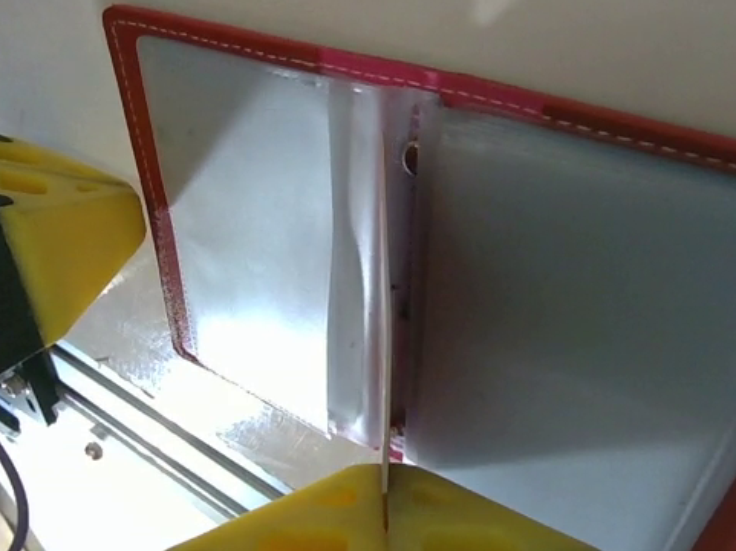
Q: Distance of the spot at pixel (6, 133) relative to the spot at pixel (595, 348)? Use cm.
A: ~19.3 cm
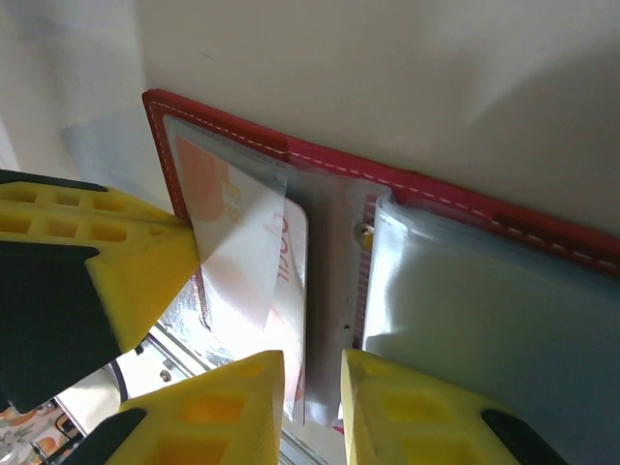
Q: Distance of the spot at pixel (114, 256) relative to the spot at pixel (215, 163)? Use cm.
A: ~3.7 cm
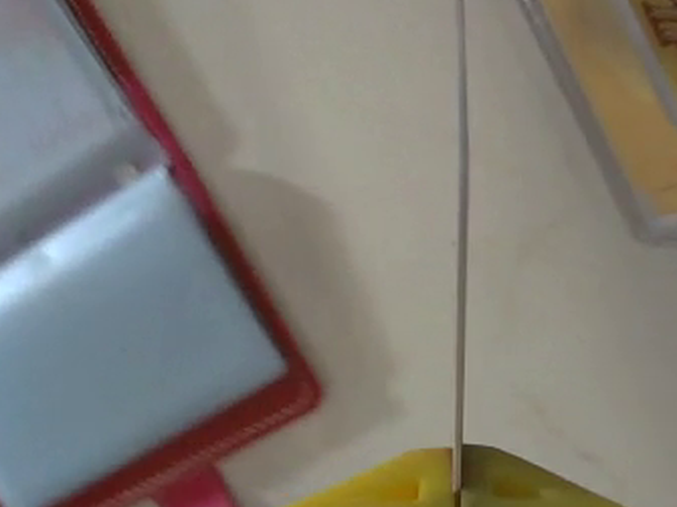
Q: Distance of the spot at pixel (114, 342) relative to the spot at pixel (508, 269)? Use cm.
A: ~10.5 cm
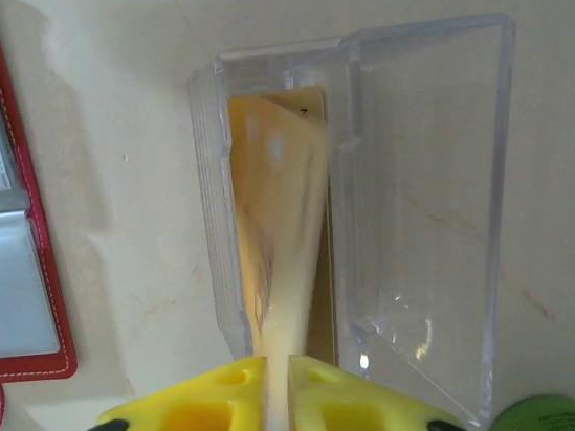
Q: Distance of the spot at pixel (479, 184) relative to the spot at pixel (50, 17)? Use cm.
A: ~16.9 cm
